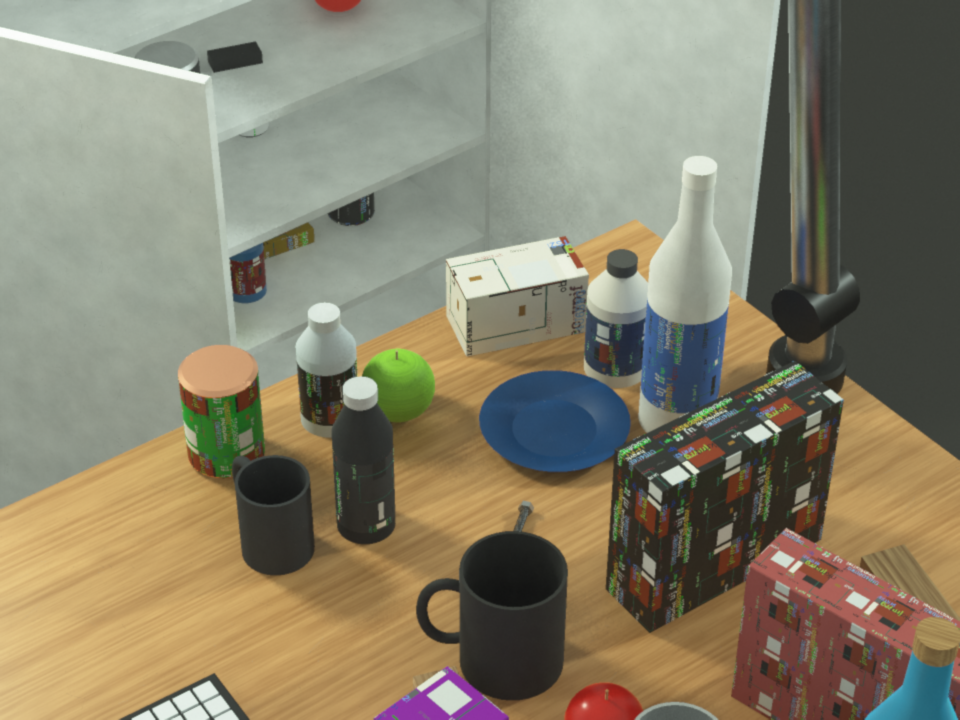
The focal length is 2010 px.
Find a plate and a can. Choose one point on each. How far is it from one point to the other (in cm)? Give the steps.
Plate: pixel (554, 420), depth ≈ 196.3 cm
Can: pixel (221, 408), depth ≈ 184.2 cm
Gap in the image plane ≈ 31.1 cm
Depth gap = 196.3 - 184.2 = 12.1 cm
Distance = sqrt(gap in the image plane^2 + depth gap^2) = sqrt(31.1^2 + 12.1^2) = 33.4 cm
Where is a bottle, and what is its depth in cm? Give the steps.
Pixel: (324, 368)
Edges: (297, 371), (356, 368)
Size in pixels = sqrt((356 - 297)^2 + (371 - 368)^2) = 59 px
Physical size ≈ 5.6 cm
Distance = focal length * physical size / size in pixels = 2010 * 5.6 / 59 = 190.8 cm
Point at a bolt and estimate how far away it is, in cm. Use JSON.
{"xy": [523, 514], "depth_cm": 185.5}
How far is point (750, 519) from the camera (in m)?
1.75
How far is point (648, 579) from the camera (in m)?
1.72
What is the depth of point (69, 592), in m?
1.79
